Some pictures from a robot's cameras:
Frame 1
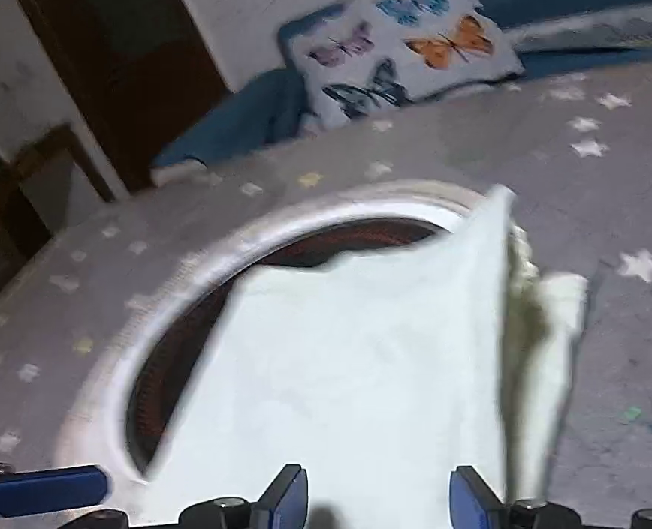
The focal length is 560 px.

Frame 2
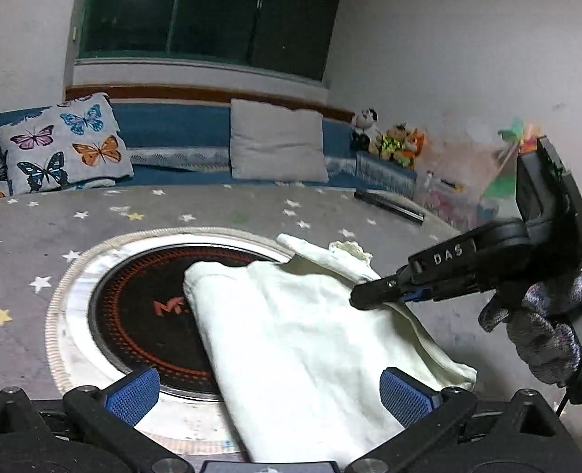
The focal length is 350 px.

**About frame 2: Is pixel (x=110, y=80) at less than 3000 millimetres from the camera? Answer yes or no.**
yes

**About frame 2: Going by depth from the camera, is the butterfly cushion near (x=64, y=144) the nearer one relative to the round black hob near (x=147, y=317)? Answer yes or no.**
no

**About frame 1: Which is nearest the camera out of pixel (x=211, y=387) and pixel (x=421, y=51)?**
pixel (x=211, y=387)

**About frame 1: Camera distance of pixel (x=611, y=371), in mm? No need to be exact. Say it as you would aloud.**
one hundred ninety-eight millimetres

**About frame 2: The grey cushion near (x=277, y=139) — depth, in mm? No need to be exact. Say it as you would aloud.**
one thousand nine hundred five millimetres

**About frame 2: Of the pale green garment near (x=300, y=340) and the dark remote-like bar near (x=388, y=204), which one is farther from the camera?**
the dark remote-like bar

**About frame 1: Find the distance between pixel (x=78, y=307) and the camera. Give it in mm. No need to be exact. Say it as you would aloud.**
five hundred twenty-five millimetres

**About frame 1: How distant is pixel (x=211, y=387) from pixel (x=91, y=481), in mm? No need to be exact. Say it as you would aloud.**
eighty-five millimetres

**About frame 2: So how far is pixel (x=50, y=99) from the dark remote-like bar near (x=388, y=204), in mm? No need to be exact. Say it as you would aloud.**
one thousand eight hundred eighteen millimetres

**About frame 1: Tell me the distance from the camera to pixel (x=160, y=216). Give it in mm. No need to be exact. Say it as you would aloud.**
six hundred thirty-four millimetres

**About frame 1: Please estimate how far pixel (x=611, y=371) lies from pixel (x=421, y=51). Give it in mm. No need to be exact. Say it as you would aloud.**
one thousand four hundred sixty-six millimetres

